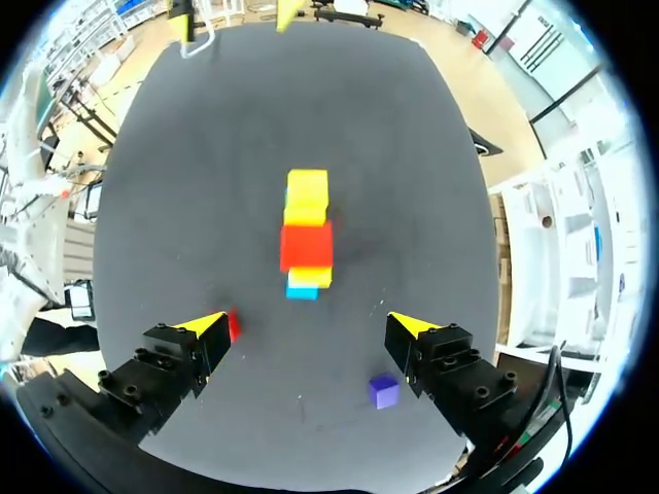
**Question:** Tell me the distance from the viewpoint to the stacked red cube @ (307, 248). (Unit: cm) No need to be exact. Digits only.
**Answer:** 15

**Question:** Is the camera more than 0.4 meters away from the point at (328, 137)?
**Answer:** No.

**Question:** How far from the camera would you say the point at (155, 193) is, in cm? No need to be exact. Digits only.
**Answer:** 24

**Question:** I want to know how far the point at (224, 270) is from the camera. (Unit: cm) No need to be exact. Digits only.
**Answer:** 23

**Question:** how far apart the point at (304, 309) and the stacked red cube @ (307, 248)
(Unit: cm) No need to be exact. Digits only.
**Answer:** 11

